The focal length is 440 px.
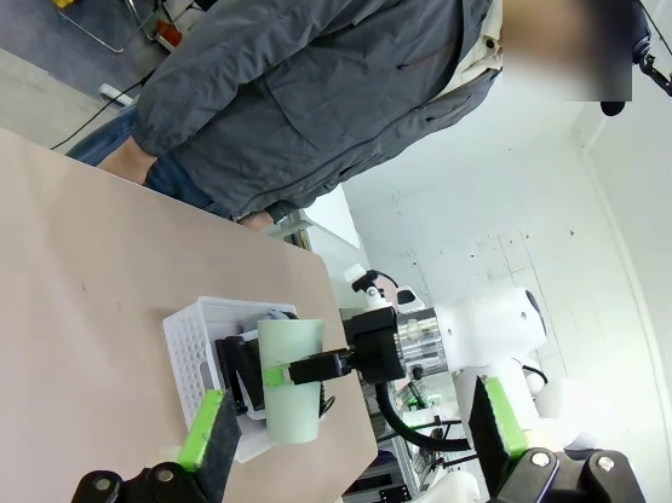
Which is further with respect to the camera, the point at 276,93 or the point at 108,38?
the point at 108,38

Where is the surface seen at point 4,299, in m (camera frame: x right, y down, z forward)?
(-0.328, 0.042, 0.345)

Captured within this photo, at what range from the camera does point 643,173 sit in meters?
2.74

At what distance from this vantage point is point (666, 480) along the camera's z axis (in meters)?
2.78

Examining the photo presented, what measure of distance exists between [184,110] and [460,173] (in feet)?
13.24

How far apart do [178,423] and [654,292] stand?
3.82m

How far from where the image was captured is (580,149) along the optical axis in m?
3.77

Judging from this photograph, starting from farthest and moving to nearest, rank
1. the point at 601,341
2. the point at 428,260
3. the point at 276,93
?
the point at 428,260
the point at 601,341
the point at 276,93

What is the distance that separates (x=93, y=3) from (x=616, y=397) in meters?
5.16

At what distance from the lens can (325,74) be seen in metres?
0.62

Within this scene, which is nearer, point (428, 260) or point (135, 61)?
point (135, 61)

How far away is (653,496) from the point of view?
9.226 ft

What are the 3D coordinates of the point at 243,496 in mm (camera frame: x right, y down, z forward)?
(-138, 365, 573)

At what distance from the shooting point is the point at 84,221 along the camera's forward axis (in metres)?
0.49

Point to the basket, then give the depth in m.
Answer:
(190, 353), 0.551 m

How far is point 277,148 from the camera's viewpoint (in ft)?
2.30

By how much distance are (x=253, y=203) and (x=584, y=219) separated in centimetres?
376.3

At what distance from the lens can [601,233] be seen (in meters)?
3.56
